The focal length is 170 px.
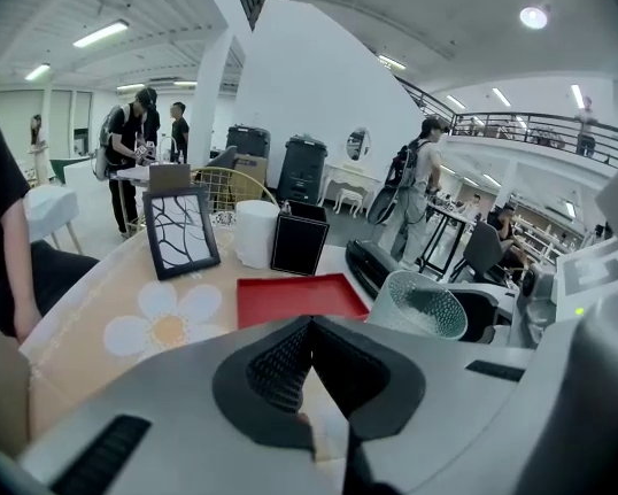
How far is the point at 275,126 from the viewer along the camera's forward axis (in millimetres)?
2322

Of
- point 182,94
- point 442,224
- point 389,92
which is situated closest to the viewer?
point 442,224

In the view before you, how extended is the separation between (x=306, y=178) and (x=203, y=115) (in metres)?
1.559

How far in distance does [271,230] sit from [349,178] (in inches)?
110.96

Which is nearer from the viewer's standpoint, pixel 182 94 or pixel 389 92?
pixel 389 92

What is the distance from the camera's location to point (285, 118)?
2288mm

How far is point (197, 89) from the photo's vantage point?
1336mm

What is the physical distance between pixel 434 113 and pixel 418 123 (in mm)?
2141

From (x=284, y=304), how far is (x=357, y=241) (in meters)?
0.224

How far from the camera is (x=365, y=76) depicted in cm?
206.2

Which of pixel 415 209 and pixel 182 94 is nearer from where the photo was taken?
pixel 415 209

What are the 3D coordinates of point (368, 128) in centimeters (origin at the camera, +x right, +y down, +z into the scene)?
(105.3, -209.6, 255.6)

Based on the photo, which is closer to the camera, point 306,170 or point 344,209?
point 306,170

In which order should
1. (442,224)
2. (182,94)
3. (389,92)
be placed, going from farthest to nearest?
(182,94) → (389,92) → (442,224)

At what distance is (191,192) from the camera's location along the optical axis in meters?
0.273

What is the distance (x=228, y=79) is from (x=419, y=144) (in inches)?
154.69

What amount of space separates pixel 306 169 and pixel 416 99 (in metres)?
4.271

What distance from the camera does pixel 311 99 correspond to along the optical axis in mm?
2194

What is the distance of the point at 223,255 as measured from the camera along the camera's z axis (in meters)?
0.325

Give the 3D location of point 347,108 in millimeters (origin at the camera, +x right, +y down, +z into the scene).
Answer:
(651, -2319, 2343)

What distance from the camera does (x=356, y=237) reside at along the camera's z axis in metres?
2.215

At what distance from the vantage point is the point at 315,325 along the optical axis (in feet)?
0.324

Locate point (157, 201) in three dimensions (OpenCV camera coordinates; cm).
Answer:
(-25.7, -7.3, 23.2)
